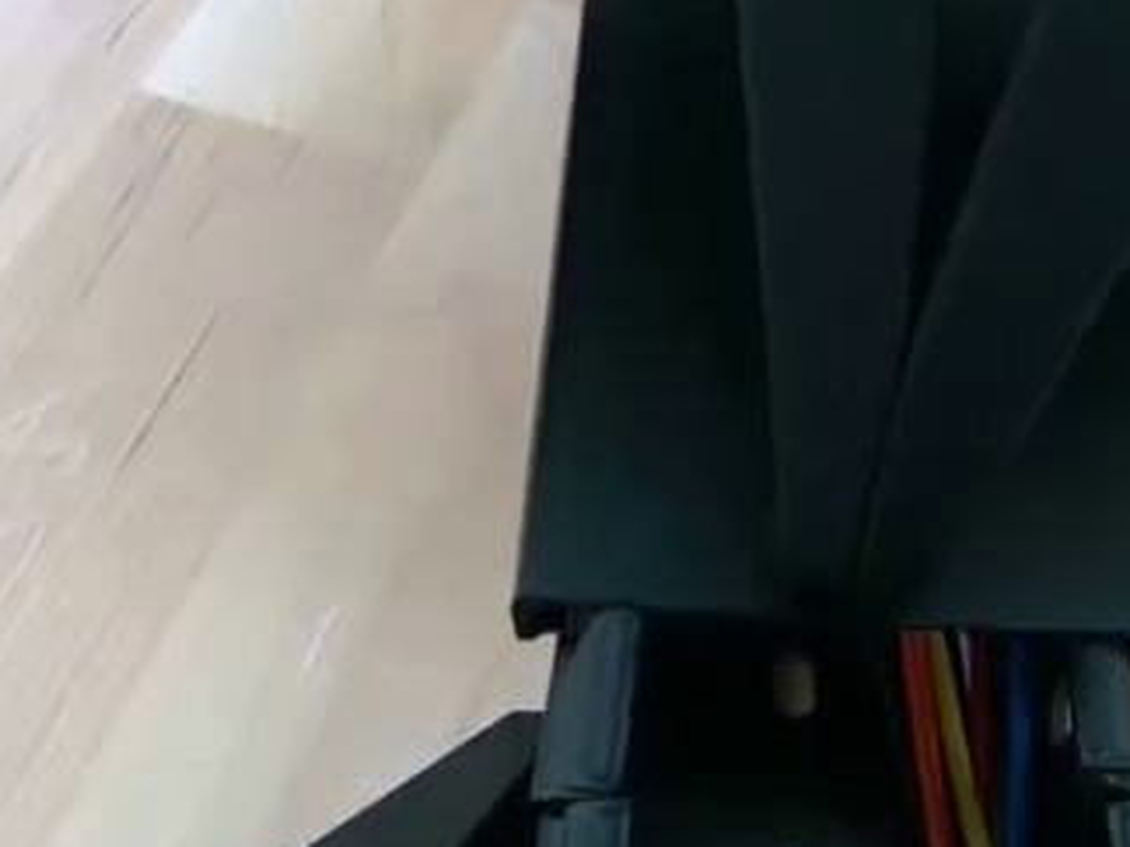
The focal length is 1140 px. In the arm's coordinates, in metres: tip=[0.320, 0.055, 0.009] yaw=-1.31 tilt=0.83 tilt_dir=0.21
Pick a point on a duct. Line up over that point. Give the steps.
Duct: pixel (876, 351)
Where the gripper would land: (831, 770)
Gap right in the picture ≈ -0.003 m
Gap up in the picture ≈ 0.011 m
Picture right, in the arm's axes = (cos(yaw), sin(yaw)) = (cos(-1.31), sin(-1.31)) = (0.258, -0.966)
Picture up, in the arm's axes = (-sin(yaw), cos(yaw)) = (0.966, 0.258)
Move = gap right · picture right + gap up · picture up = -0.003 · (0.258, -0.966) + 0.011 · (0.966, 0.258) = (0.010, 0.006) m
Target = tip + move = (0.320, 0.055) + (0.010, 0.006) = (0.330, 0.061) m
Distance to move = √(0.010² + 0.006²) = 0.012 m
Lined up before the move (within 0.02 m)? 0.012 < 0.02, so yes
